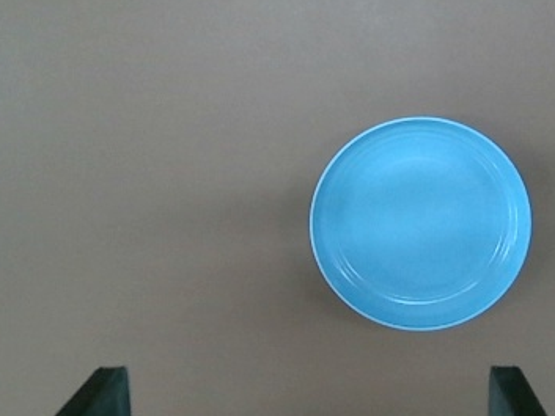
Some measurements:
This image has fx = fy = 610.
(1) Estimate the camera's range to the blue plate at <419, 214>. Reply in plain English.
Solution: 564mm, roughly.
(2) Would the blue plate at <419, 214> make it through a 470mm-wide passage?
Solution: Yes
